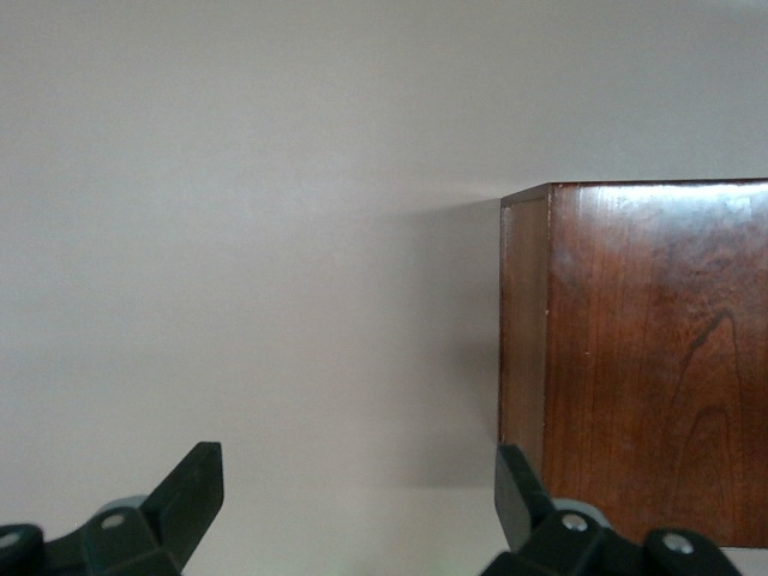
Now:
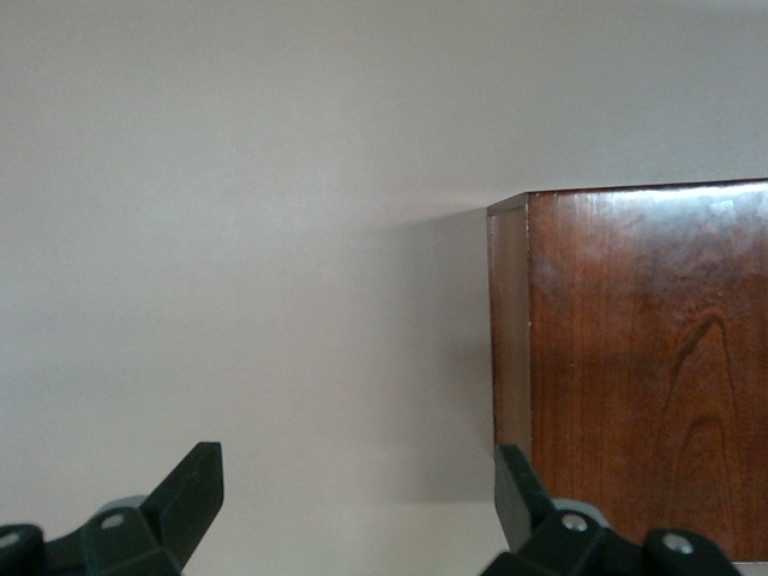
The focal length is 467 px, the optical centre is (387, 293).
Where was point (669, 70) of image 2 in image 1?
[685, 68]
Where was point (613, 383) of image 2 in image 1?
[625, 372]
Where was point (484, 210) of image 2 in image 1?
[498, 201]
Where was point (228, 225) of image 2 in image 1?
[243, 206]
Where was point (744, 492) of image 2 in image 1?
[745, 481]
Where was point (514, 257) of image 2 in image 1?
[531, 247]
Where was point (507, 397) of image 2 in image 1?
[516, 385]
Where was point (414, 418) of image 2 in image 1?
[421, 403]
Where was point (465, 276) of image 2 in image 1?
[476, 265]
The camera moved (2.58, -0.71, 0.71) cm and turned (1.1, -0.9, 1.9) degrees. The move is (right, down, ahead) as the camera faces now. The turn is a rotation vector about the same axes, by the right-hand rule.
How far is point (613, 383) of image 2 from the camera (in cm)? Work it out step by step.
Same point in image 1: (625, 372)
Lens distortion: small
With the camera's turn undone = (625, 372) rotated by (-1.1, 0.9, -1.9) degrees = (638, 374)
Parallax in x = 638 - 613 = 25 px
Pixels from centre = 638 - 387 = 251 px
Depth = (focal length * move right - pixels from centre * move ahead) / parallax = (467 * 2.58 - 251 * 0.71) / 25 = (1204.86 - 178.21) / 25 = 1026.65 / 25 = 41.1 cm
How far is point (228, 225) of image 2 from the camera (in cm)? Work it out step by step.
Same point in image 1: (243, 206)
Lens distortion: small
With the camera's turn undone = (243, 206) rotated by (-1.1, 0.9, -1.9) degrees = (249, 220)
Parallax in x = 249 - 228 = 21 px
Pixels from centre = 249 - 387 = -138 px
Depth = (focal length * move right - pixels from centre * move ahead) / parallax = (467 * 2.58 - (-138) * 0.71) / 21 = (1204.86 - (-97.98)) / 21 = 1302.84 / 21 = 62.0 cm
